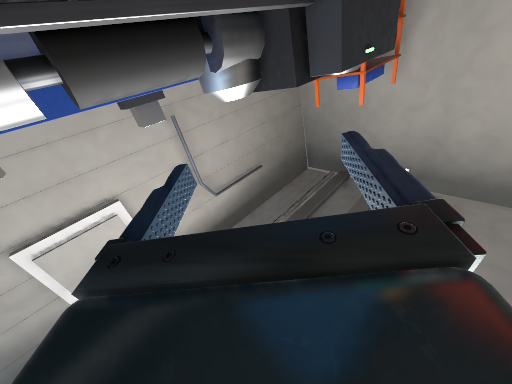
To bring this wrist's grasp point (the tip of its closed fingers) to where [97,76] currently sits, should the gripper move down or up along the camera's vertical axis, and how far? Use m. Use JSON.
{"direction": "up", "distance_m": 0.240}

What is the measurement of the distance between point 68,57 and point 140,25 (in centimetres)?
18.2

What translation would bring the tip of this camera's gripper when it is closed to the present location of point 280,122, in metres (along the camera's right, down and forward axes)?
(0.575, -1.622, 4.682)

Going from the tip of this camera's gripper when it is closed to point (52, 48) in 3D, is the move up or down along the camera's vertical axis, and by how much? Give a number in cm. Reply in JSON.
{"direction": "up", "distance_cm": 26.3}

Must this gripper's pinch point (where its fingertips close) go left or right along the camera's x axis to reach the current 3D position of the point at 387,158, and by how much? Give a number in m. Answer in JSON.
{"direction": "right", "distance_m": 0.061}

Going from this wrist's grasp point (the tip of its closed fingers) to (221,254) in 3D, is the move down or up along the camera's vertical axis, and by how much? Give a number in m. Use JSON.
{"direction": "down", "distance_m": 0.042}

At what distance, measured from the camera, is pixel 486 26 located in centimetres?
271.3

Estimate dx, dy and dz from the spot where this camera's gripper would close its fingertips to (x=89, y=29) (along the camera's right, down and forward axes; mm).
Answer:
(-365, -329, 291)

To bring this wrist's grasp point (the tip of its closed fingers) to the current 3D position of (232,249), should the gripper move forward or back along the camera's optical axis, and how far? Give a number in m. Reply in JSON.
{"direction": "back", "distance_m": 0.088}

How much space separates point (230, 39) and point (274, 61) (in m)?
0.185

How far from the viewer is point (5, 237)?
7.549 ft

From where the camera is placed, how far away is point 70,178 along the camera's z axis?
2546mm

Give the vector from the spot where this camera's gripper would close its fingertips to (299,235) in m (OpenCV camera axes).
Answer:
(0.008, 0.036, -0.090)

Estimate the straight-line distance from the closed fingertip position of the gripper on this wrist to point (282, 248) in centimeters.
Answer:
10.0

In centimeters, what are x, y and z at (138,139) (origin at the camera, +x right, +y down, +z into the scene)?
(-169.1, -75.5, 293.7)

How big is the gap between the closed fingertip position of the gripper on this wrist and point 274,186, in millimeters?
5172

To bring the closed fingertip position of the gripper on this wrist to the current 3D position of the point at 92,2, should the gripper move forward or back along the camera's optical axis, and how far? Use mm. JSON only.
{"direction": "forward", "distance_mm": 161}

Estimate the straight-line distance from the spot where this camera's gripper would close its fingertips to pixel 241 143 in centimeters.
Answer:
418.8

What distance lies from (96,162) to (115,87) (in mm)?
2787

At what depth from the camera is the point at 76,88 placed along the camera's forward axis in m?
0.452
